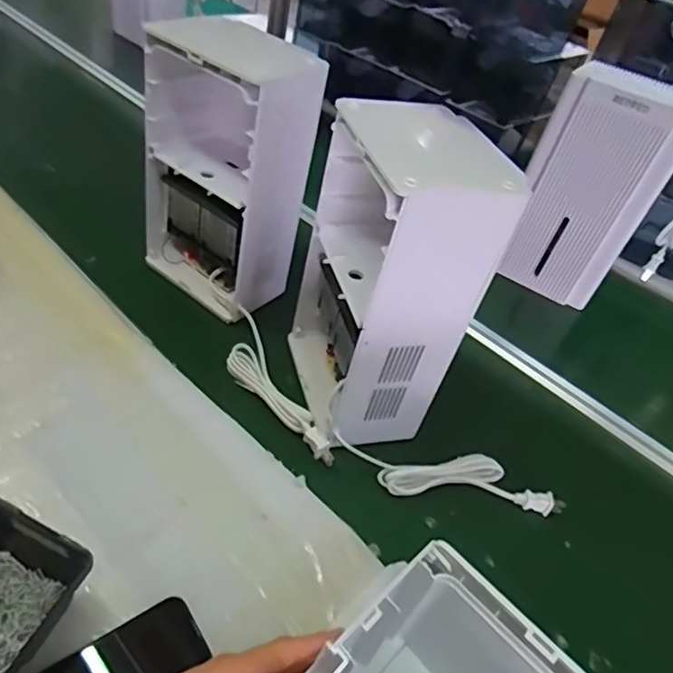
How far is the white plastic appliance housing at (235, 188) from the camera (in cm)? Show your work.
Edges: (234, 18), (234, 323)
Actual span ≈ 43.2 cm
Span in the image = 323 − 18 = 305 px
Focal length ≈ 560 px
Distance from the camera = focal length × actual span ÷ span in the image = 560 × 43.2 ÷ 305 = 79.3 cm
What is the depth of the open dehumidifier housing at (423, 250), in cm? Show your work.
Edges: (443, 106), (370, 445)
Actual span ≈ 40.2 cm
Span in the image = √((443 − 370)² + (445 − 106)²) = 347 px
Distance from the camera = focal length × actual span ÷ span in the image = 560 × 40.2 ÷ 347 = 64.9 cm
